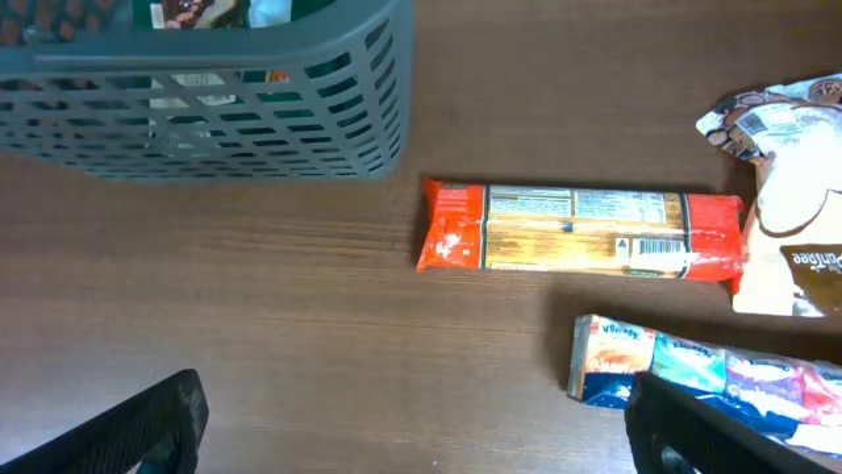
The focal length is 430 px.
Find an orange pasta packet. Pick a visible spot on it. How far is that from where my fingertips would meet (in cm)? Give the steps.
Where the fingertips would meet: at (416, 393), depth ≈ 9.5 cm
Orange pasta packet: at (504, 228), depth ≈ 40.0 cm
Ahead = object depth - fingertip depth = 40.0 - 9.5 = 30.5 cm
Right of the fingertips ≈ 8.2 cm
Down from the fingertips ≈ -4.2 cm
Total distance = sqrt(ahead^2 + right^2 + down^2) = sqrt(30.5^2 + 8.2^2 + (-4.2)^2) = 31.9 cm
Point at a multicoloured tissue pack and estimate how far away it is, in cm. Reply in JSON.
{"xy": [776, 393], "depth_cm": 32.0}
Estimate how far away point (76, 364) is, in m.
0.45
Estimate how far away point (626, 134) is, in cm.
44.5
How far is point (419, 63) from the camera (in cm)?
48.6
